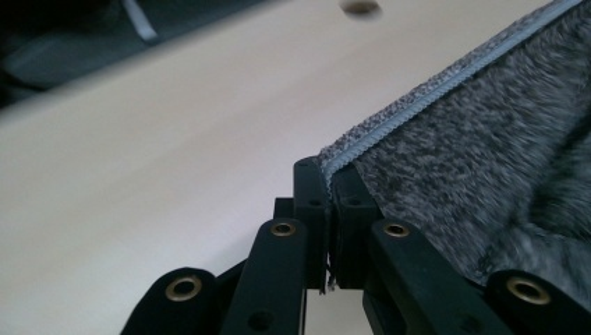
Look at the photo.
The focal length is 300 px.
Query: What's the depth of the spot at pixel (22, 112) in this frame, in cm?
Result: The depth is 30.1 centimetres.
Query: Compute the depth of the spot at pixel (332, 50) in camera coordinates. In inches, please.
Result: It's roughly 13.3 inches from the lens.
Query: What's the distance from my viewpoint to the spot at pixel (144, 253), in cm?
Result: 21.4 centimetres from the camera.
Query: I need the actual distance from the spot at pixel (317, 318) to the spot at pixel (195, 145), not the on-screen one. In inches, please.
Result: About 6.8 inches apart.
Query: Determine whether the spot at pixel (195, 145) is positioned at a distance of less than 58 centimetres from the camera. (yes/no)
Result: Yes
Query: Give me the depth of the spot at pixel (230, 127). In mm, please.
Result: About 278 millimetres from the camera.
